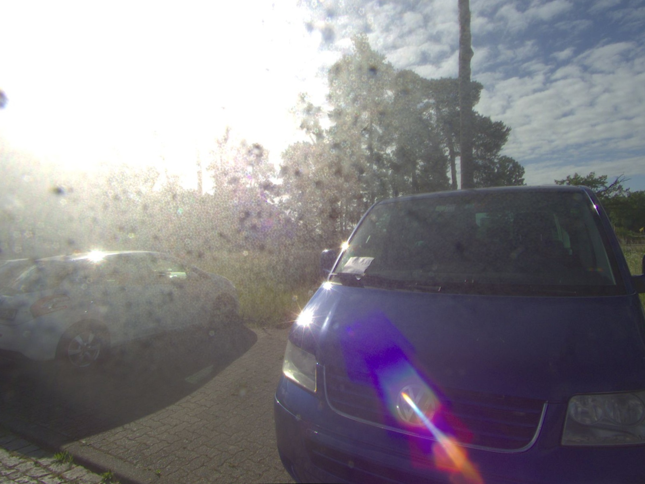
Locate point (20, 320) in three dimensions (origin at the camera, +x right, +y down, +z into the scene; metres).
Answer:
(-3.66, 0.91, 4.59)

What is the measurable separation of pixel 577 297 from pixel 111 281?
536 cm

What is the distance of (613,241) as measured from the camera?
229 cm

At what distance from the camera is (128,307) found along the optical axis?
17.6 feet

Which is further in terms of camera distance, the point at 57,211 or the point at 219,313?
the point at 57,211

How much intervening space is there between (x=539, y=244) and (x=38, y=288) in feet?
17.9

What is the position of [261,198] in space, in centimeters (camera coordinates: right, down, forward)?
(-898, -612, 5776)

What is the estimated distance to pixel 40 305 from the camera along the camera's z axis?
4554mm

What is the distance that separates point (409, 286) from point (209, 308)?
5.12m

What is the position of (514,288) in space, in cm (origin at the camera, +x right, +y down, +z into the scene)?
(98, 23, 209)

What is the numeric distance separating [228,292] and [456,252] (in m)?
4.69

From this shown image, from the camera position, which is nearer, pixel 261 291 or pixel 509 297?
pixel 509 297

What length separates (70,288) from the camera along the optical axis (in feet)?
15.8

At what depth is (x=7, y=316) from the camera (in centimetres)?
468

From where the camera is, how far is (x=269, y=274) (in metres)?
11.1

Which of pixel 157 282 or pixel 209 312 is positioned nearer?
pixel 157 282

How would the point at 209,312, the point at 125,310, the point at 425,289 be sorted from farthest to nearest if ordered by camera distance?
the point at 209,312 → the point at 125,310 → the point at 425,289

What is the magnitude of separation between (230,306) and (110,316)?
7.71 feet

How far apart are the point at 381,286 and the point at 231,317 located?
207 inches

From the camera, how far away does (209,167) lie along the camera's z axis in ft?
207

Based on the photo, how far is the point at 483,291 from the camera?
2.09 meters

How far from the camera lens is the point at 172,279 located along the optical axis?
6277 mm

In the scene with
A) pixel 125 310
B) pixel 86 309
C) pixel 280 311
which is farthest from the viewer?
pixel 280 311
